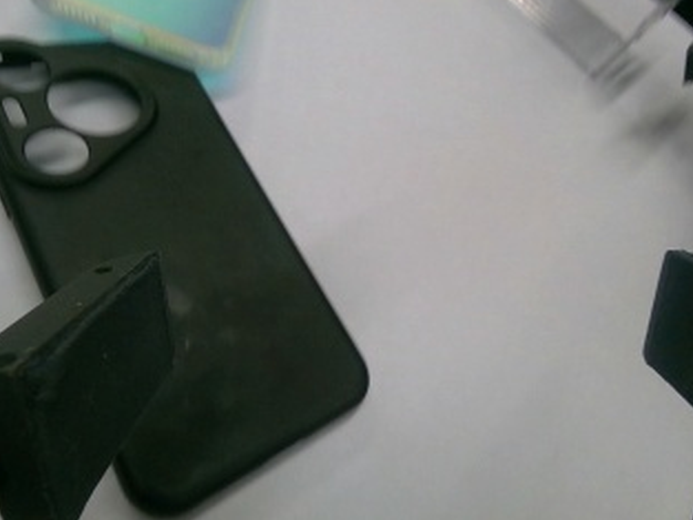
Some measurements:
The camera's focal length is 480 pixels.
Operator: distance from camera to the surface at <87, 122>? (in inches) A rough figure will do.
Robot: Approximately 7 in.
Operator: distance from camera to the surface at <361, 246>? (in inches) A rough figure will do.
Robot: Approximately 8 in.
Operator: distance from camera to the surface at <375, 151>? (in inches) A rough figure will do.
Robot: Approximately 9 in.
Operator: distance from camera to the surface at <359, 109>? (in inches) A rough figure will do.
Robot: Approximately 9 in.
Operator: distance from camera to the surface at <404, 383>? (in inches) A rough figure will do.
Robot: Approximately 7 in.
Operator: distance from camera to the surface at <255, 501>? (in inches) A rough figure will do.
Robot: Approximately 5 in.
